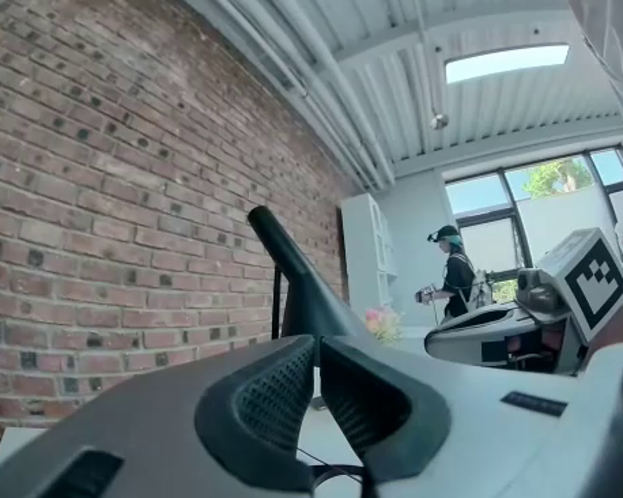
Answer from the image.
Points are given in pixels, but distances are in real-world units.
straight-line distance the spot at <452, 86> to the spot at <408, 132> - 0.77 meters
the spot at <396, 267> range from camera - 2.47 meters
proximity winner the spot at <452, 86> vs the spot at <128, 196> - the spot at <128, 196>
